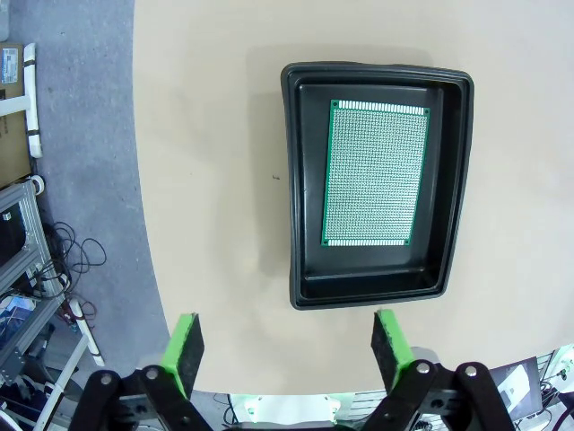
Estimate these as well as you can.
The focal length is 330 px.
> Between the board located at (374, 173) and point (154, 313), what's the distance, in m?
That's roughly 1.436 metres.
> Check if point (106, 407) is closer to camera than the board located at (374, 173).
Yes.
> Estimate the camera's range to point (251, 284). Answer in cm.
28.9 centimetres or so.
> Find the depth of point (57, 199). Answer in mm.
1154 millimetres, roughly.
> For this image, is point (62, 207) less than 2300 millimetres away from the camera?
Yes.
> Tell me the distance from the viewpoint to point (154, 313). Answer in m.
It's 1.405 metres away.
